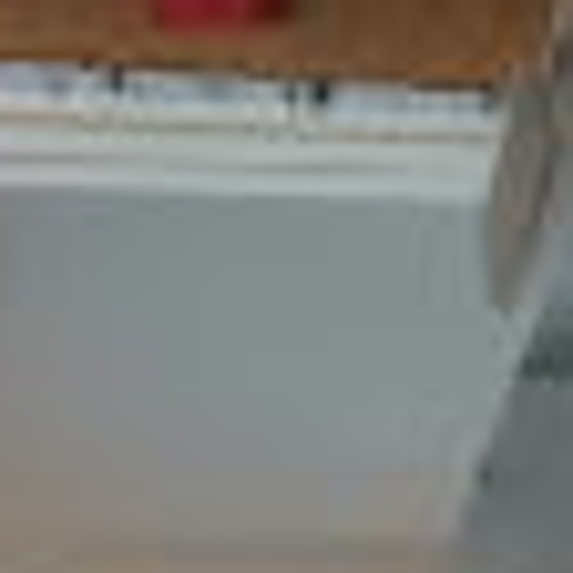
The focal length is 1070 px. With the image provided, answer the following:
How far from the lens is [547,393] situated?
91.8cm

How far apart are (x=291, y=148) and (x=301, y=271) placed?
0.129ft

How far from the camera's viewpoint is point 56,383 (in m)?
0.37

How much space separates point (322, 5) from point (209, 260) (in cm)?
10.6

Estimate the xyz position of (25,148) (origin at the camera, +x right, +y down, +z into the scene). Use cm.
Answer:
(-7.7, -4.1, 31.8)

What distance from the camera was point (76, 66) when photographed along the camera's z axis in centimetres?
33.2

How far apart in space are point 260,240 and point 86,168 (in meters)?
0.06

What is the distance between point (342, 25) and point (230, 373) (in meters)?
0.13

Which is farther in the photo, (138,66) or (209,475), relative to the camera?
(209,475)

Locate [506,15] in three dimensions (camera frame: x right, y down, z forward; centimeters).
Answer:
(7.9, -9.8, 38.8)

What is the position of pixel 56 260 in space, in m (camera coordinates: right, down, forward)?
(-0.070, -0.008, 0.328)

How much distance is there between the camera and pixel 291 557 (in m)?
0.47

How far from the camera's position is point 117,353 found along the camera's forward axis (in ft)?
1.19

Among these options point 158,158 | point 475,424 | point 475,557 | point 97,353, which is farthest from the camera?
point 475,557

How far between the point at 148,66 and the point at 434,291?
0.388 ft

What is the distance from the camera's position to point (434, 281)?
13.90 inches

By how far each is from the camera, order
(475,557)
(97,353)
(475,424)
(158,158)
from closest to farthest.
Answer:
(158,158)
(97,353)
(475,424)
(475,557)

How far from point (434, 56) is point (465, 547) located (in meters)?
0.49

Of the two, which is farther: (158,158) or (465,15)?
(465,15)

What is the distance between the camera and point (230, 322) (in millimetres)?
357

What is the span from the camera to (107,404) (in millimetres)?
381

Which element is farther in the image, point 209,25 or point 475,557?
point 475,557

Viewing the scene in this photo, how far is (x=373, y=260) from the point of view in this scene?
0.34 m
